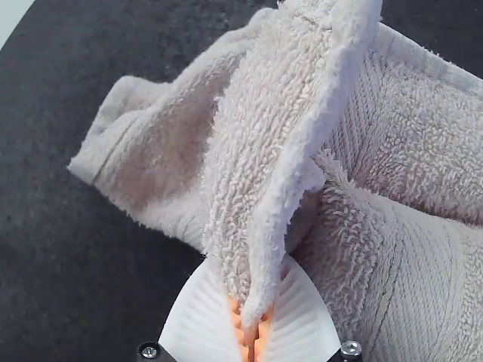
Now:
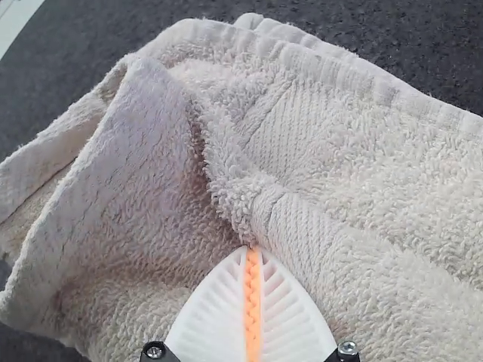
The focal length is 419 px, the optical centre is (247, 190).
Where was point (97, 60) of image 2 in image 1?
[135, 24]
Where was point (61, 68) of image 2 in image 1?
[96, 30]
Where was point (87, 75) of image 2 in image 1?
[127, 35]
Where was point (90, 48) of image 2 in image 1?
[125, 14]
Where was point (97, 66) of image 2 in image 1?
[136, 28]
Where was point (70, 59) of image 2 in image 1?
[104, 22]
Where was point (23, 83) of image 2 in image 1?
[53, 43]
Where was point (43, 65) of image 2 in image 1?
[74, 27]
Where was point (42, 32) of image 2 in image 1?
out of view
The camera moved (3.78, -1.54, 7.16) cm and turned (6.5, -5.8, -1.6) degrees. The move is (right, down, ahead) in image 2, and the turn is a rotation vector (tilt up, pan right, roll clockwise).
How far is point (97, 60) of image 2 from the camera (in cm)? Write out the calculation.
In image 1: (135, 24)
Lens distortion: too large to triangulate
Depth by eye ~ 22.1 cm
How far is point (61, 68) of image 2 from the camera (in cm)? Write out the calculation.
In image 1: (96, 30)
Lens distortion: too large to triangulate
Depth by eye ~ 24.2 cm
